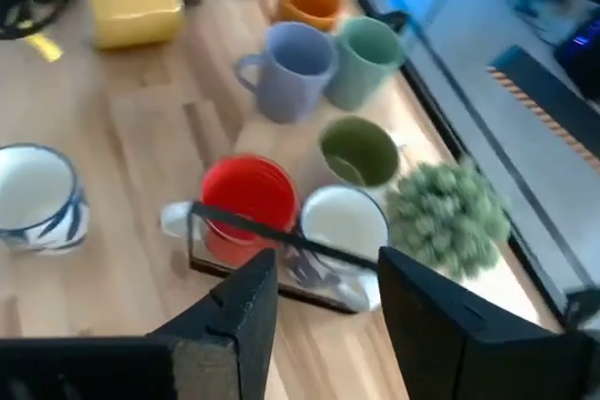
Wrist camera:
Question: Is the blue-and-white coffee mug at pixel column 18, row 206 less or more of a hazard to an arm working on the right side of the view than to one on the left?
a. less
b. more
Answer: a. less

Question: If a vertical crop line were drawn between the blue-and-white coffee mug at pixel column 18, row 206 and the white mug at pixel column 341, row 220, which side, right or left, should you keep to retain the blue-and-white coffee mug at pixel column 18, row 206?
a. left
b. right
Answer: a. left

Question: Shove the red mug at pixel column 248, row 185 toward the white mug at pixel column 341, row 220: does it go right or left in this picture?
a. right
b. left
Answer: a. right

